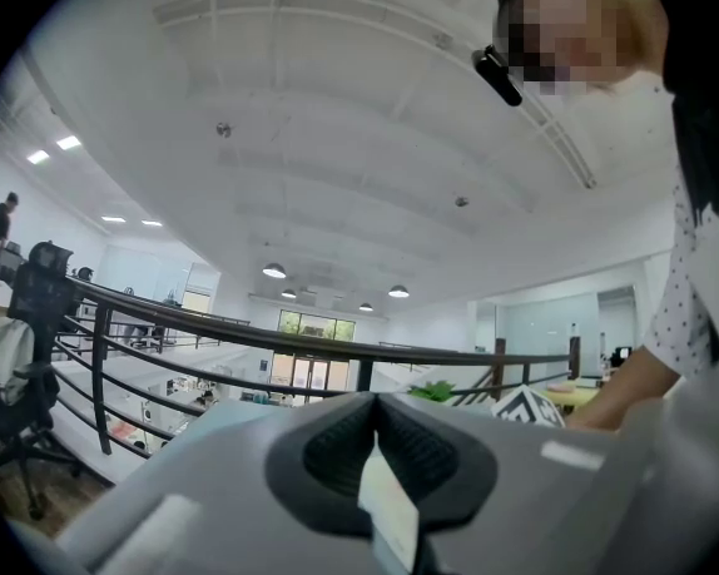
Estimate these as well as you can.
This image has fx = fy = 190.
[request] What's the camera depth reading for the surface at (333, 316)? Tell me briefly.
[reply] I'd estimate 6.90 m.
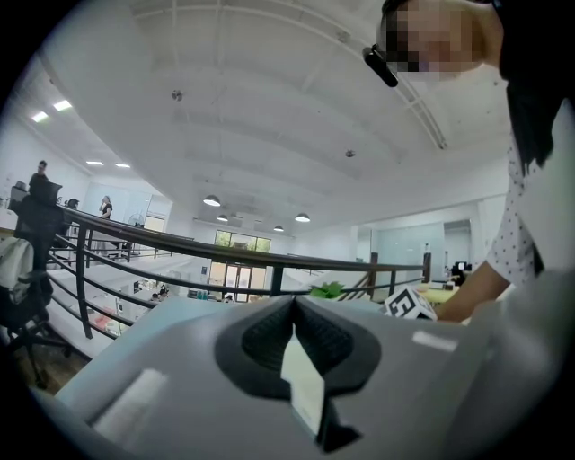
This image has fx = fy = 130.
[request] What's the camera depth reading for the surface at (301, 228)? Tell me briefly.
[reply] I'd estimate 7.53 m.
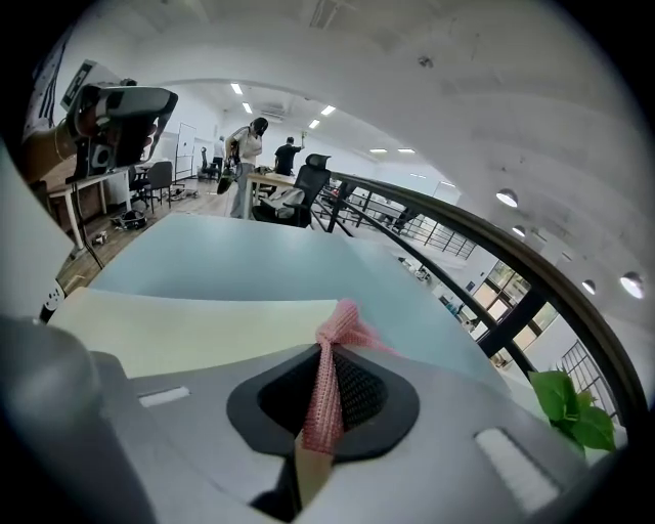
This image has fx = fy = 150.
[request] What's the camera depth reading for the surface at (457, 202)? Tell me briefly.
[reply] I'd estimate 3.99 m.
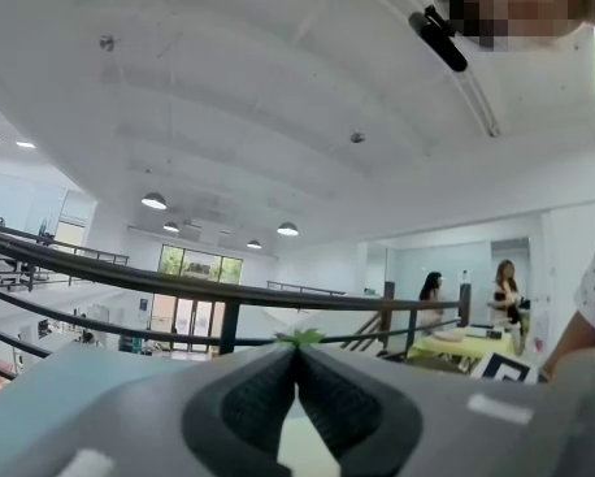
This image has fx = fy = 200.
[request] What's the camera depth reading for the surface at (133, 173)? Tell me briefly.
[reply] I'd estimate 4.59 m.
